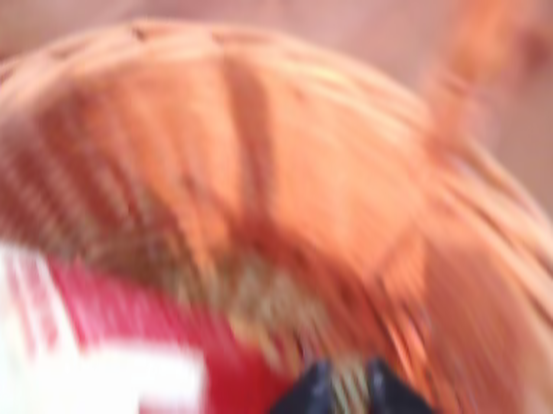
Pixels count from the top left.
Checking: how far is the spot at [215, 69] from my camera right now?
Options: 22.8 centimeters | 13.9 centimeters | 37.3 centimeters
22.8 centimeters
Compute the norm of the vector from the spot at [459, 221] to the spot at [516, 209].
1.6 centimeters
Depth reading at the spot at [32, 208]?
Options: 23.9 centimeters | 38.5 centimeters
23.9 centimeters
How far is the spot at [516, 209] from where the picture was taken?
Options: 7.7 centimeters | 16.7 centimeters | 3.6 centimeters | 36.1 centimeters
16.7 centimeters
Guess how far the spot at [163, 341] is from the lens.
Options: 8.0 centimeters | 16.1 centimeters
16.1 centimeters
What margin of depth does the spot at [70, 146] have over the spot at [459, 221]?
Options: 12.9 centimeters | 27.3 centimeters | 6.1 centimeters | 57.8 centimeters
6.1 centimeters
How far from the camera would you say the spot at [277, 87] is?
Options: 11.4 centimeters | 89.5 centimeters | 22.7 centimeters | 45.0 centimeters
22.7 centimeters
